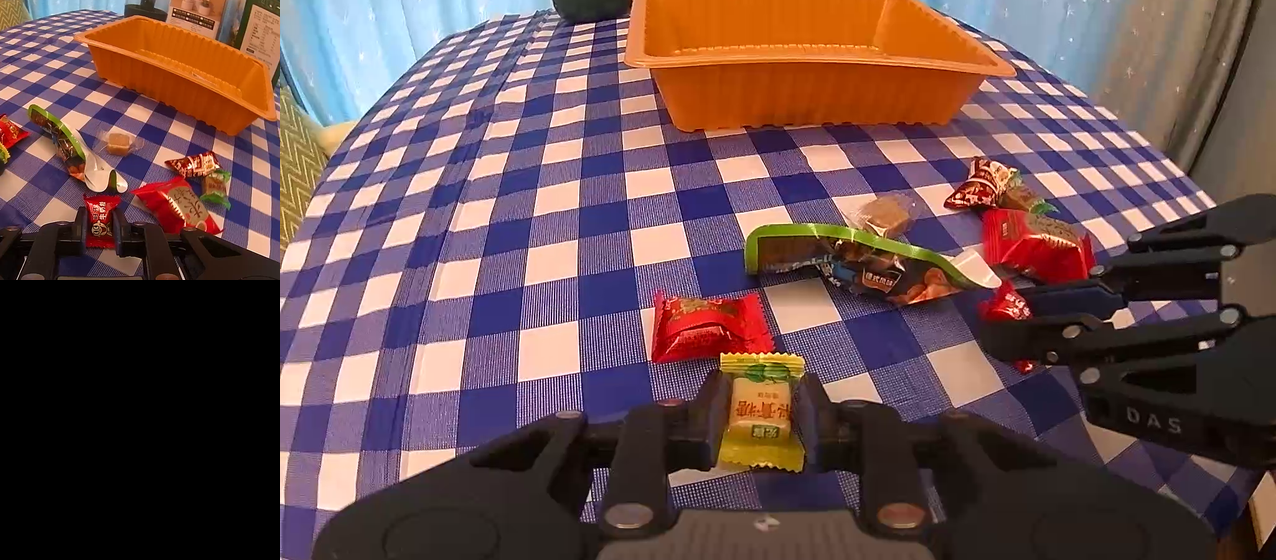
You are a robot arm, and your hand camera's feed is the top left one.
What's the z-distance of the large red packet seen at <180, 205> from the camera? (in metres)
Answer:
0.160 m
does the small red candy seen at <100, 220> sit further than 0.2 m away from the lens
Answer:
no
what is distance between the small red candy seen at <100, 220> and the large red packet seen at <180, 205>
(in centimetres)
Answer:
6.2 cm
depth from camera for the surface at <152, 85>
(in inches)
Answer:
11.6 in
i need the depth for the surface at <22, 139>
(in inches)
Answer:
8.4 in
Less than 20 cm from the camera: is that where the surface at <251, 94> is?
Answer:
no
